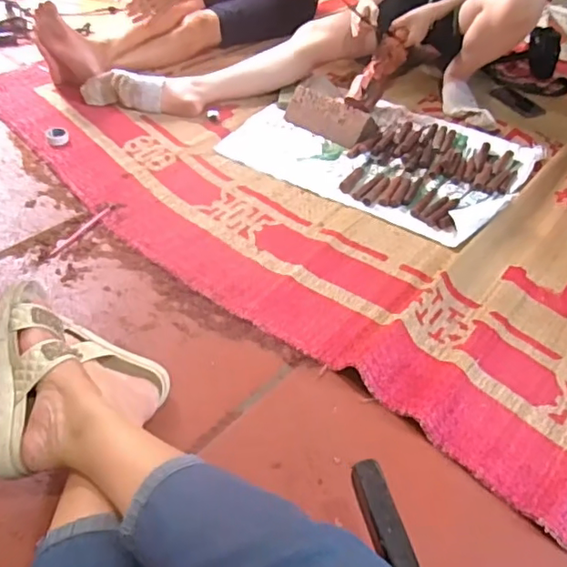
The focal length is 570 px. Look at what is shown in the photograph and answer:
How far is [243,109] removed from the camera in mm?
1413

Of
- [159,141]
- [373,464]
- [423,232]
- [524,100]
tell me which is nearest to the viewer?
[373,464]

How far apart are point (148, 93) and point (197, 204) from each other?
1.206 feet

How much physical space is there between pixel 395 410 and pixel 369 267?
0.31 metres

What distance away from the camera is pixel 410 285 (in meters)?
1.03

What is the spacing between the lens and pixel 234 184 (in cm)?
119.7

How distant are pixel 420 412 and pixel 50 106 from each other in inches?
43.20

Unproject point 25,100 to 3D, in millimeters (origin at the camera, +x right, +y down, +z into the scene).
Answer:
(-616, -440, 1360)

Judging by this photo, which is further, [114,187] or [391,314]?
[114,187]

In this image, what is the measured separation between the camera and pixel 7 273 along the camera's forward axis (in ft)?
3.21

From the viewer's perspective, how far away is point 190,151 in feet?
4.14

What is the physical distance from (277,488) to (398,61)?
3.636 ft

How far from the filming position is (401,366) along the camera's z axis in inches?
35.60

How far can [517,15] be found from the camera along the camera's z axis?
1.19 meters

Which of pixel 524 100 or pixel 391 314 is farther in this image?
pixel 524 100

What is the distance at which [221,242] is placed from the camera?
3.512 feet

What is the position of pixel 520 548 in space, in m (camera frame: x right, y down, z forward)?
(0.289, 0.321, 0.716)

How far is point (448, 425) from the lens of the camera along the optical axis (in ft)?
2.75

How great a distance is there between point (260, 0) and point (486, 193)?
920 millimetres

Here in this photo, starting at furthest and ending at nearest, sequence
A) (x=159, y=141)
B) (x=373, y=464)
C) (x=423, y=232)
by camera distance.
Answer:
(x=159, y=141) → (x=423, y=232) → (x=373, y=464)

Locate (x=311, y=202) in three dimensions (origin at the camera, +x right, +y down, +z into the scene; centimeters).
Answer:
(5.9, -17.0, 117.6)

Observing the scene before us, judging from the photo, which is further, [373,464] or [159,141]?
[159,141]

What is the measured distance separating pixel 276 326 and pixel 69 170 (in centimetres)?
58.6
